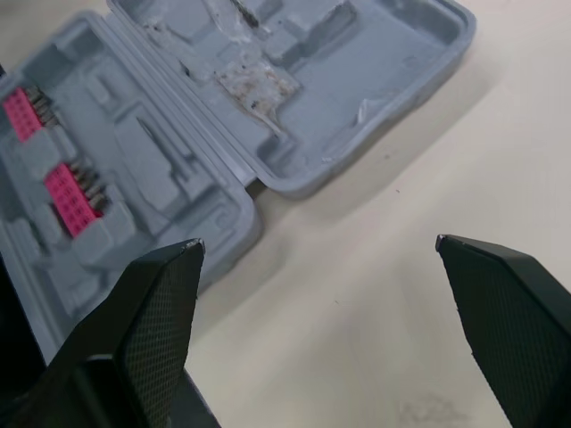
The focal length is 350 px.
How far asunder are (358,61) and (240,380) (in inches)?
6.60

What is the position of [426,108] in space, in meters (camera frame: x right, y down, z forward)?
(0.068, -0.052, 0.172)

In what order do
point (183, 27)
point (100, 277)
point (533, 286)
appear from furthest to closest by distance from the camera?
point (183, 27) > point (100, 277) > point (533, 286)

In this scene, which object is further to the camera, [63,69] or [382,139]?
[63,69]

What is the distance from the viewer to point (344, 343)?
0.151m

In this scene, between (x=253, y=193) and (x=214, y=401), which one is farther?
(x=253, y=193)

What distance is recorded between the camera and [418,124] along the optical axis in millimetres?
171

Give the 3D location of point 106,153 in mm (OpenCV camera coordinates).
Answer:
(-105, -36, 203)

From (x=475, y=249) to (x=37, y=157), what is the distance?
229 millimetres

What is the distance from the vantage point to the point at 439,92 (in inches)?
6.78

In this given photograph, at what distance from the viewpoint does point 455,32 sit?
167mm

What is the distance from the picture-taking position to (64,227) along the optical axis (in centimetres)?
18.7

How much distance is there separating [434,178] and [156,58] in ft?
0.554

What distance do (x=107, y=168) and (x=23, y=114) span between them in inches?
3.03

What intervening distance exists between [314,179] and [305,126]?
3.8cm

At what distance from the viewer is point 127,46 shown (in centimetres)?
21.9

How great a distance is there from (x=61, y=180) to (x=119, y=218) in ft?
0.156

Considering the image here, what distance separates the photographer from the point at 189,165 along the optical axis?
180 mm

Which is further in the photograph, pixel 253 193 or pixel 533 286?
pixel 253 193

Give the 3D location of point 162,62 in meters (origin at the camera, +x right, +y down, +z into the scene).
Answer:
(-0.072, -0.088, 0.203)

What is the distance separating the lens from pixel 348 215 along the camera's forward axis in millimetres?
167

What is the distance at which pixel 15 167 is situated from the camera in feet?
0.728

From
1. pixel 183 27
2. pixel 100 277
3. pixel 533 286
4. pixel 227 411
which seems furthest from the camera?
pixel 183 27
